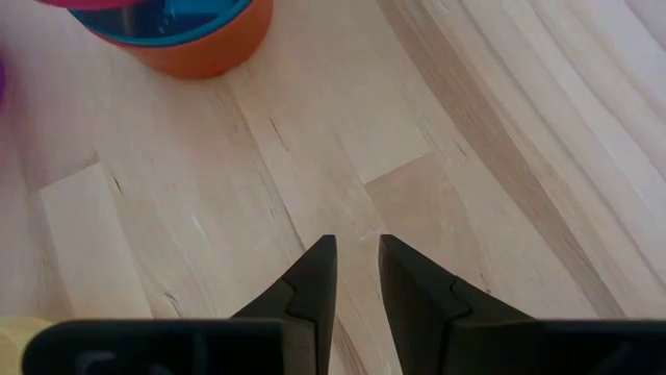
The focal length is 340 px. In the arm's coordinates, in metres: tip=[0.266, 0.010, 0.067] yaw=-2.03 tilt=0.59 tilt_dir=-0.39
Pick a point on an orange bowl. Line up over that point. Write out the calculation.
Orange bowl: at (200, 58)
Spot straight below the gripper: (355, 256)
Gap right in the picture ≈ -0.088 m
Gap up in the picture ≈ 0.110 m
Picture right, in the arm's axes = (cos(yaw), sin(yaw)) = (cos(-2.03), sin(-2.03)) = (-0.443, -0.896)
Picture up, in the arm's axes = (-sin(yaw), cos(yaw)) = (0.896, -0.443)
Move = gap right × picture right + gap up × picture up = -0.088 × (-0.443, -0.896) + 0.110 × (0.896, -0.443) = (0.138, 0.030) m
Target = tip + move = (0.266, 0.010) + (0.138, 0.030) = (0.404, 0.040) m
Distance to move = √(0.138² + 0.030²) = 0.141 m
Lined up already (within 0.02 m)? 0.141 ≥ 0.02, so no
